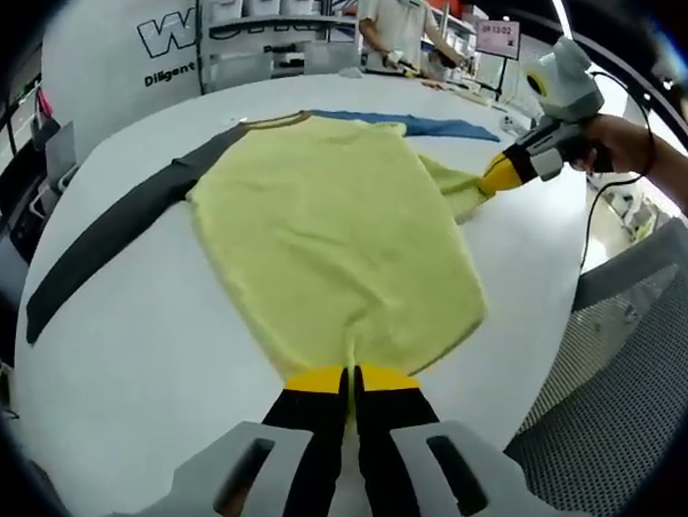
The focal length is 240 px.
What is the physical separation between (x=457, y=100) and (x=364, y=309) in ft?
3.478

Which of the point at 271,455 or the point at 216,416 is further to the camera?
the point at 216,416

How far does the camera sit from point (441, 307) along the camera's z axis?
14.9cm

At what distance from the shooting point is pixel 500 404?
0.344 ft

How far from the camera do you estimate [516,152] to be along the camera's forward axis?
17.6cm

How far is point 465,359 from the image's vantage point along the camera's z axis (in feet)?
0.414

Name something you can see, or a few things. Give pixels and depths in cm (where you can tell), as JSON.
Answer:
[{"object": "white bench", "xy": [144, 362]}, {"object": "mesh chair", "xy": [625, 362]}, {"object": "shirt", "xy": [328, 230], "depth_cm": 18.5}]

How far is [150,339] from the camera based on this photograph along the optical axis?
0.385 ft

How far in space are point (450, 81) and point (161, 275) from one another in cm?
250.2

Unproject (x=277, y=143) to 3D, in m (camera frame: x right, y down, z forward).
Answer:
(-0.090, -0.154, 0.292)

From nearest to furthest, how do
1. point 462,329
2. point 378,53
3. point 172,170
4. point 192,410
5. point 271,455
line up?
point 271,455
point 192,410
point 462,329
point 172,170
point 378,53

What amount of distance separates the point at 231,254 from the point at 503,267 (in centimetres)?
22.1

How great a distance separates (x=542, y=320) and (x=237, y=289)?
0.232 meters

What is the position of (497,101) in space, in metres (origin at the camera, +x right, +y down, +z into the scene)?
(1.313, -1.344, 1.436)

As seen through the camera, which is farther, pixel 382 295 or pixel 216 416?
pixel 382 295

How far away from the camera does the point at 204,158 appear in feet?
0.869

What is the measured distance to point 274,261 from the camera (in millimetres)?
164

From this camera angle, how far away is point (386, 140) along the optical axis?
0.278 m
